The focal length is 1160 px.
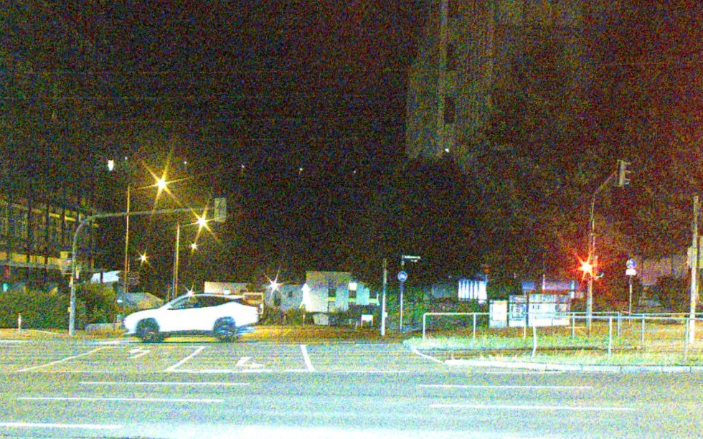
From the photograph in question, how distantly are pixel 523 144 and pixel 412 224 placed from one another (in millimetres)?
7144

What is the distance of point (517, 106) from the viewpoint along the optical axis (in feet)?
175

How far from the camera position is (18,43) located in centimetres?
6077

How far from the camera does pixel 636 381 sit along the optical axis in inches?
818

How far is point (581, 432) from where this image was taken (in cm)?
1392

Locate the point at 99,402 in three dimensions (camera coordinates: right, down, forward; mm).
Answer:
(-3607, 2499, 16523)

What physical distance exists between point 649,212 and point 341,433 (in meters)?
42.7

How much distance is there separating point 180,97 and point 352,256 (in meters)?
45.9

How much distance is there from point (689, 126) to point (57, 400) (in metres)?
42.2

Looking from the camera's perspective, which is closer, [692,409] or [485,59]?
[692,409]

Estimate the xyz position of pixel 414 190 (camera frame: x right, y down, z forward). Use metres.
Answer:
(3.20, -1.40, 58.82)

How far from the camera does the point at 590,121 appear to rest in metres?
57.5

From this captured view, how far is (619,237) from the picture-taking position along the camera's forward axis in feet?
204

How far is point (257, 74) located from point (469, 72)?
45.4 metres

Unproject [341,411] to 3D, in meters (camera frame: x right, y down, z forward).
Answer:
(-0.13, 2.51, 15.80)

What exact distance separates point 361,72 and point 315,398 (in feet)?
38.2

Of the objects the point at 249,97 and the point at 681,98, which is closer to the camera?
the point at 249,97

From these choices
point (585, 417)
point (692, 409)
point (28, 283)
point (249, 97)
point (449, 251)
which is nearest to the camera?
point (585, 417)

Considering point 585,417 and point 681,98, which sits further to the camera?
point 681,98

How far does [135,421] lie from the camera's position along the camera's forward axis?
1419 cm

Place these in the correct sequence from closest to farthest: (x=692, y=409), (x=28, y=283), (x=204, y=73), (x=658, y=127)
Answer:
(x=692, y=409) < (x=204, y=73) < (x=658, y=127) < (x=28, y=283)

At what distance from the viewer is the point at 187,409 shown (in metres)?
15.8

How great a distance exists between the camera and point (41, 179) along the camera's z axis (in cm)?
6788
